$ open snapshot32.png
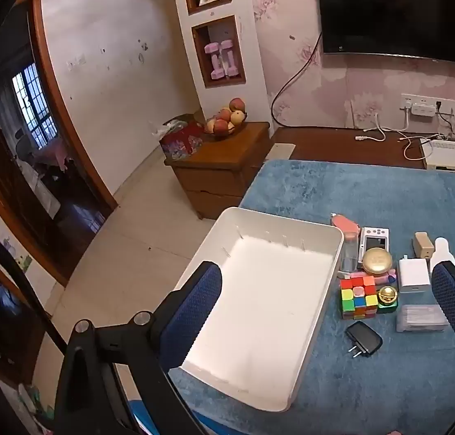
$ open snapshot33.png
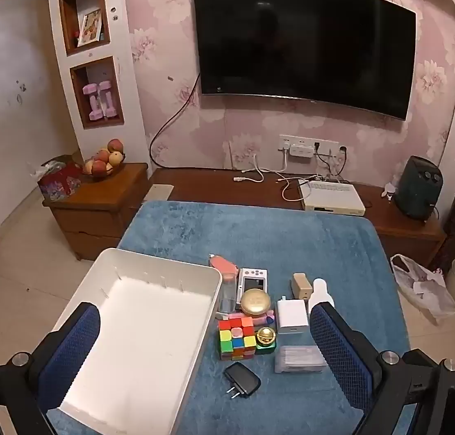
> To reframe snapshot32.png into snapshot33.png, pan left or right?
right
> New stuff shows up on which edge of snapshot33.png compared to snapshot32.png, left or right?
right
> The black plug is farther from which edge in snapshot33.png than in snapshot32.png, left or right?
right
